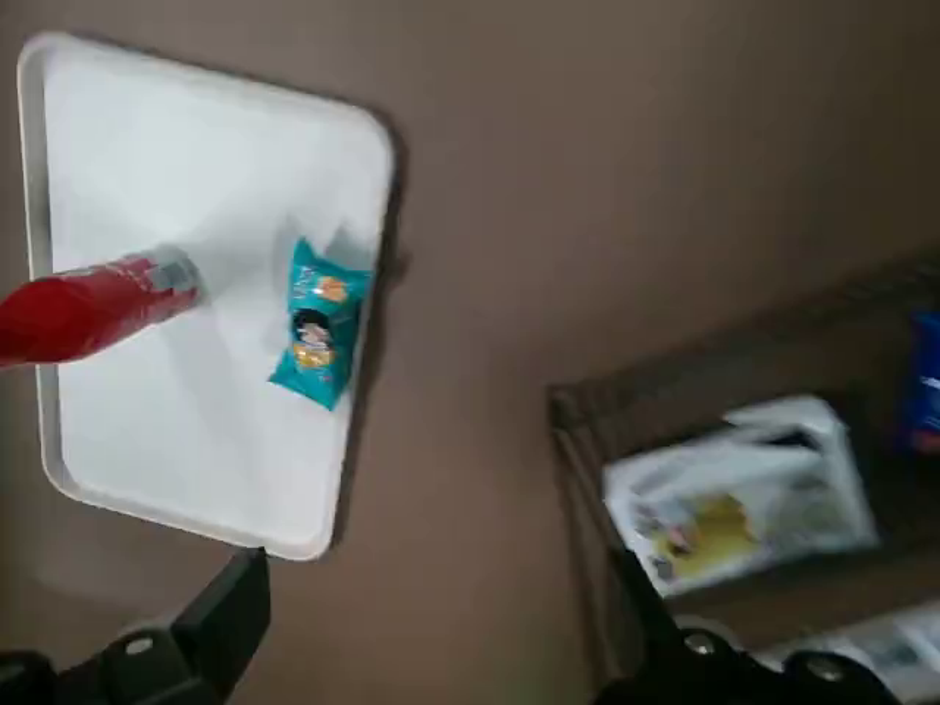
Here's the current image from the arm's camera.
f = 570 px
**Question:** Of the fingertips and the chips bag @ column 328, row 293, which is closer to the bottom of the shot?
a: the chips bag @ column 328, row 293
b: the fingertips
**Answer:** b

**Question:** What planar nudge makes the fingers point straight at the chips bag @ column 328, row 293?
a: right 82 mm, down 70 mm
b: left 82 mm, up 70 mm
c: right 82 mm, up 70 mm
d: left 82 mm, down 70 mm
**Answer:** b

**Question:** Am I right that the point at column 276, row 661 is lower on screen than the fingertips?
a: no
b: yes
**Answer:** b

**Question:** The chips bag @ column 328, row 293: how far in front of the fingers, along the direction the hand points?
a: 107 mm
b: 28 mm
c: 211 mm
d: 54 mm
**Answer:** c

